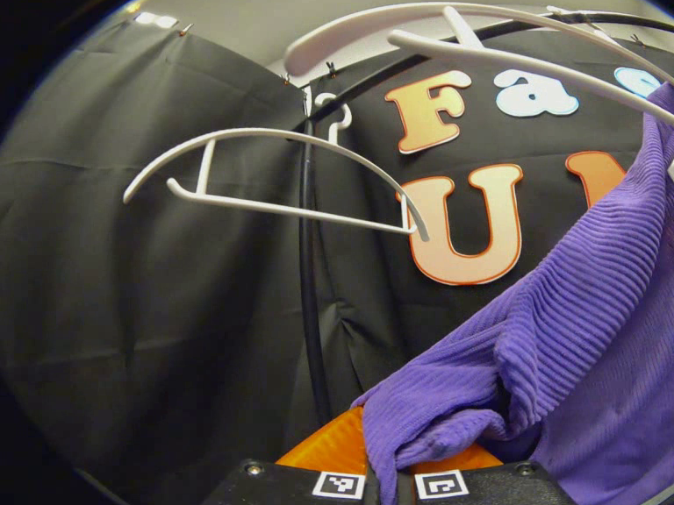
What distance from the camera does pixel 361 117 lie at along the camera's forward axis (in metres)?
0.799

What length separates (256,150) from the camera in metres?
0.737

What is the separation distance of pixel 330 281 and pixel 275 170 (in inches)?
15.73

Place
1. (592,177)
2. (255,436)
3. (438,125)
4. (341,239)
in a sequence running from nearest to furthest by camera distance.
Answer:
(592,177), (255,436), (438,125), (341,239)

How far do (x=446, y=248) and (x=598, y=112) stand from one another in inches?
23.45

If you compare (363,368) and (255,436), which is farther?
(363,368)

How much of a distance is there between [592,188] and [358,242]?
2.088ft

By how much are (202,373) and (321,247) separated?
0.499m

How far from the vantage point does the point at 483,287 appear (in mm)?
581

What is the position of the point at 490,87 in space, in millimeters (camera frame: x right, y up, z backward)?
(384, 532, -559)

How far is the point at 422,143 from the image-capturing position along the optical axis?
2.195 ft

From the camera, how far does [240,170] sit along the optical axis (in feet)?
2.229

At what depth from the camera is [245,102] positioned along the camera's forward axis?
0.734 metres

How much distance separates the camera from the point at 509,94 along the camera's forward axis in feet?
1.727

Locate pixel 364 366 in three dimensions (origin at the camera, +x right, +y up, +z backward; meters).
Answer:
(0.067, -0.361, -0.726)

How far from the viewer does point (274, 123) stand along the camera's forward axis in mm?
823

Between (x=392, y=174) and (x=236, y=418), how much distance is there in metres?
0.791

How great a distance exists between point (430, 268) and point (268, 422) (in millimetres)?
589

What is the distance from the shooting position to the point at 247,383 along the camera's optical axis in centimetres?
54.8

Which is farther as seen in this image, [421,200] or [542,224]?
[421,200]

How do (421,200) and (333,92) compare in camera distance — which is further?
(333,92)

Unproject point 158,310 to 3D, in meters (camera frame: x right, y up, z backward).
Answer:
(-0.346, -0.115, -0.445)

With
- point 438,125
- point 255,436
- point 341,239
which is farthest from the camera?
point 341,239
